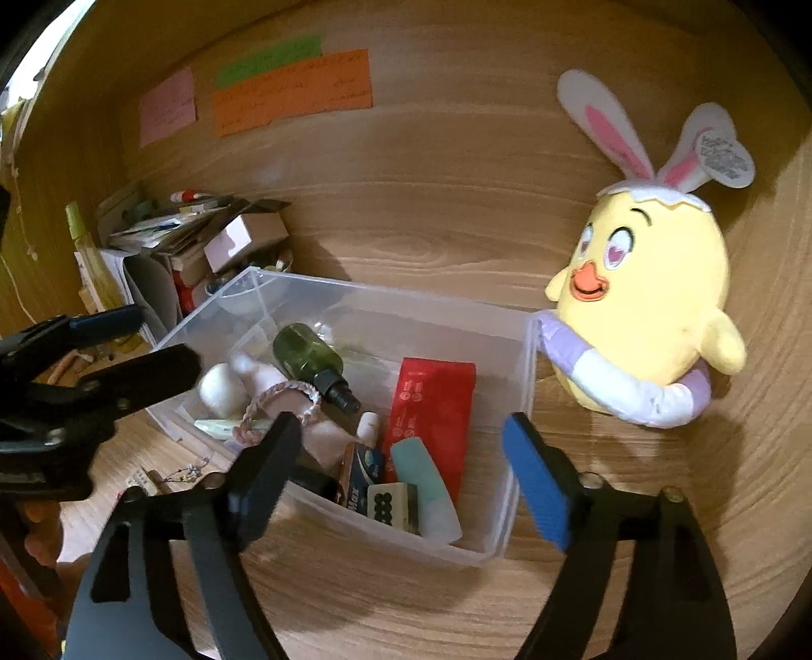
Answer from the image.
Input: If a card slides sideways across the lens and the red packet at (432, 393) is still visible after the dark green bottle at (305, 358) is hidden, which side did the card come from, right or left?
(A) right
(B) left
Output: B
Input: If the photo were rotated 180 degrees, which side of the red packet at (432, 393) would the dark green bottle at (305, 358) be on, left or right?
(A) right
(B) left
Output: A
Input: To set a sponge in the opposite half of the image from the yellow plush chick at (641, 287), should the robot put it in the left or right half?
(A) right
(B) left
Output: B
Input: Suppose a cable pulls the dark green bottle at (305, 358) and the yellow plush chick toward the lens at the same speed. Does the yellow plush chick arrive first?
(A) no
(B) yes
Output: B
Input: If fog creeps into the image from the top edge, which of the red packet at (432, 393) or the yellow plush chick is swallowed first?
(A) the red packet
(B) the yellow plush chick
Output: B
Input: If this photo were rotated a quarter turn clockwise, which part would the yellow plush chick end up in, top or bottom?
(A) bottom
(B) top
Output: A
